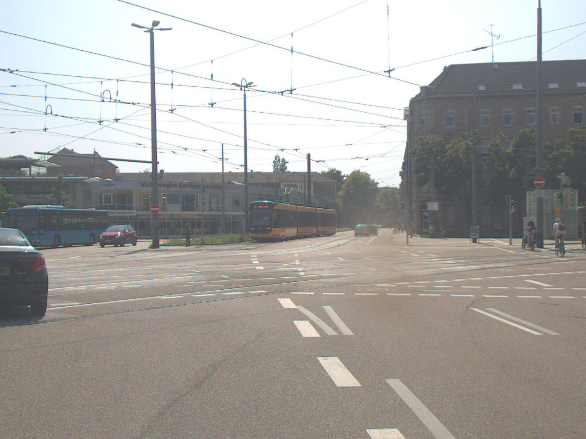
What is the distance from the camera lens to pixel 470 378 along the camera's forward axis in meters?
7.35

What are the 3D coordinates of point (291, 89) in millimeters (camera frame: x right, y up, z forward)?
(-58, 3988, 22921)

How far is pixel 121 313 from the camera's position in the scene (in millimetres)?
11646

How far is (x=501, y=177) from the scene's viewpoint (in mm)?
76588

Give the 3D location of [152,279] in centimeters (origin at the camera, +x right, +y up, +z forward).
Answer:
(-384, -156, 1942)

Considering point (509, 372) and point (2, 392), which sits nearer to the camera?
point (2, 392)

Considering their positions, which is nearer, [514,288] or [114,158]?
[514,288]

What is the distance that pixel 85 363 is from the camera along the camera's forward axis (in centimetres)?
787

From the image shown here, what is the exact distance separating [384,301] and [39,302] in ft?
21.0

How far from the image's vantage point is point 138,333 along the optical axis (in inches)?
389

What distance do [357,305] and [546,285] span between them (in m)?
6.59

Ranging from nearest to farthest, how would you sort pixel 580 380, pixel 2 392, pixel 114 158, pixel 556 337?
pixel 2 392 < pixel 580 380 < pixel 556 337 < pixel 114 158

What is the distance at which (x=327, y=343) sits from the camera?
9373 millimetres

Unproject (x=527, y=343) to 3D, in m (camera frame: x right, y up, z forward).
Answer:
(3.09, -1.56, 9.34)

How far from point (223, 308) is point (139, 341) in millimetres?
3309

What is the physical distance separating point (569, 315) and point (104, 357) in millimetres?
8039

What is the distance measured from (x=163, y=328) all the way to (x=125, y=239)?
43.6 meters

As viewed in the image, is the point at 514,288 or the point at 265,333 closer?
the point at 265,333

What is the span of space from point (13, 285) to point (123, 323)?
5.75ft

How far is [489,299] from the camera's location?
14.6m

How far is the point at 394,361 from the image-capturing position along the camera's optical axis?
8.25m

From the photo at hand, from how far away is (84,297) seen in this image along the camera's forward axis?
1462 centimetres

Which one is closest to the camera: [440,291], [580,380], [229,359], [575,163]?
[580,380]
